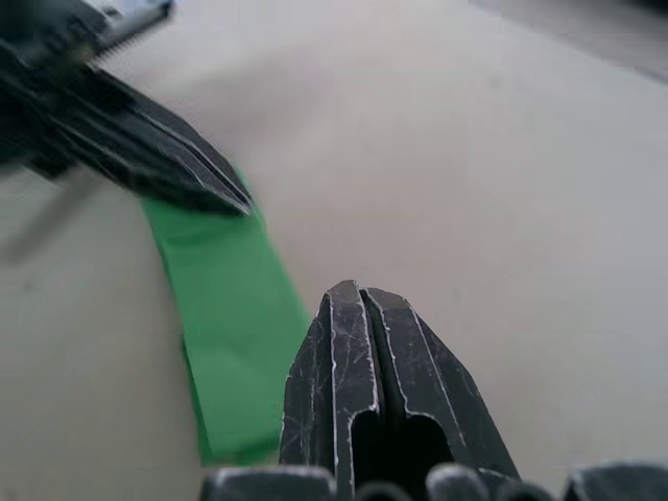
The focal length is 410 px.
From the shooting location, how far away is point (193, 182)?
13.8cm

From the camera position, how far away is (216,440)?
0.108 m

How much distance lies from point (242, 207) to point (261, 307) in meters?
0.038

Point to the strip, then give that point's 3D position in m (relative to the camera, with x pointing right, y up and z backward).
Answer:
[225, 304], at (-0.035, -0.018, -0.131)

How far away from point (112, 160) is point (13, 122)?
0.037 metres

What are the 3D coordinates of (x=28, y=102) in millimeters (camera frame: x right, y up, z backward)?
(-99, 47, -130)

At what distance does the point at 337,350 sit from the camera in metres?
0.067

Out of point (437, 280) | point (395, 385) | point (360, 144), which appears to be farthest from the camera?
point (360, 144)

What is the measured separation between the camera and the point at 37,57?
123mm

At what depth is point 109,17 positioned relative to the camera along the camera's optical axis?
0.142 metres

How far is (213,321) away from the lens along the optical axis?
127 mm

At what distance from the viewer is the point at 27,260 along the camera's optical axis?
0.157 m

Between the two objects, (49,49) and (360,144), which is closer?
(49,49)

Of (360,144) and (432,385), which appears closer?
(432,385)

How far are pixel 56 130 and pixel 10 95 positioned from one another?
15 millimetres

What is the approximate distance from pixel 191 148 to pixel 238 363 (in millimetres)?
75

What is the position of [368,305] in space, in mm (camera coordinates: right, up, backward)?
(7, -11, -81)

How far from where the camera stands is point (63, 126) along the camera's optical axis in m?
0.132
